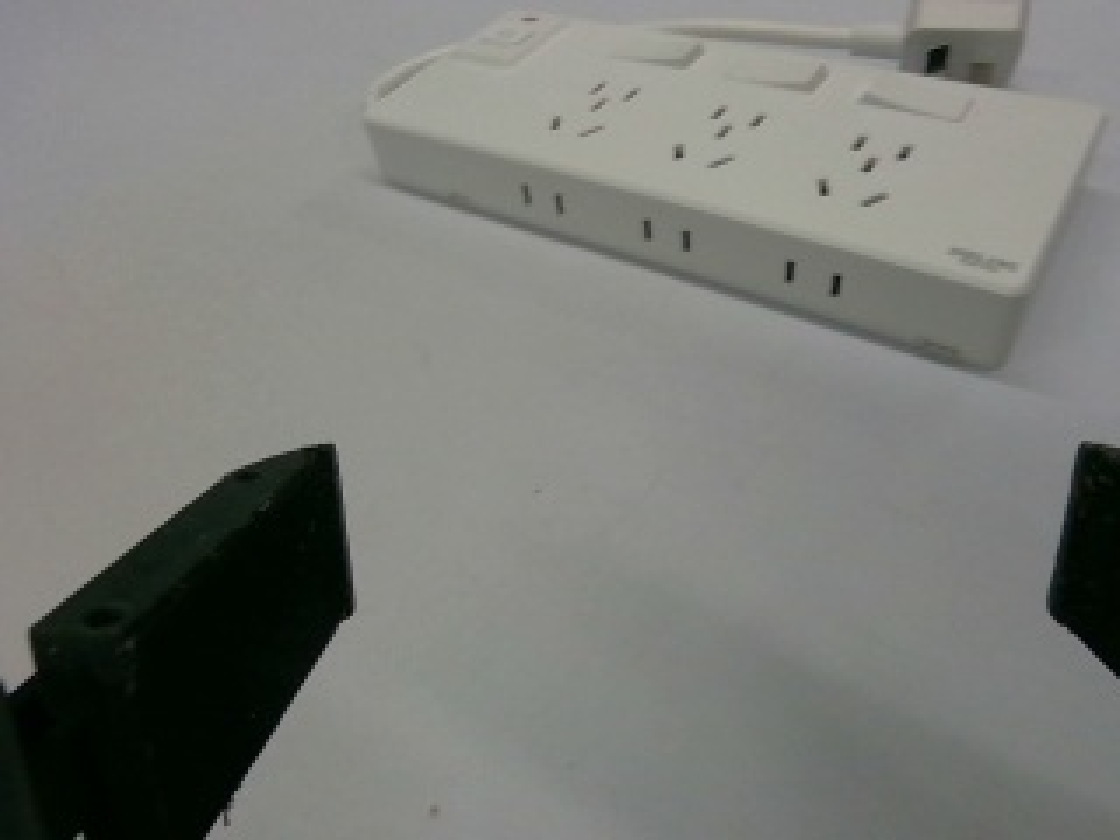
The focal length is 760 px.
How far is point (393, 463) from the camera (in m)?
0.186
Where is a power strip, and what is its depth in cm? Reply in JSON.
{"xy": [848, 190], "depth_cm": 19.6}
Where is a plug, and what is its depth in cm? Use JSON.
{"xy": [960, 43], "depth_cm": 23.8}
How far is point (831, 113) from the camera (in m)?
0.219
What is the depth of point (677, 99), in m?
0.234
